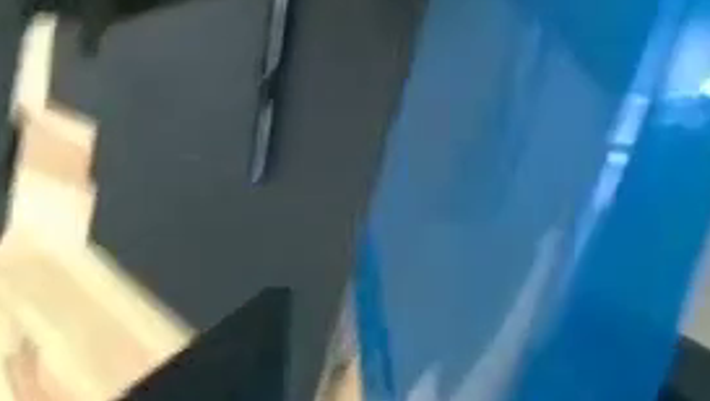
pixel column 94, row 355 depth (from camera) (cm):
33.2
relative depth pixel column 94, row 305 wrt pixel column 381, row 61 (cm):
11.2
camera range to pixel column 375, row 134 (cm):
22.0
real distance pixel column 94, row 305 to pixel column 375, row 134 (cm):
16.4
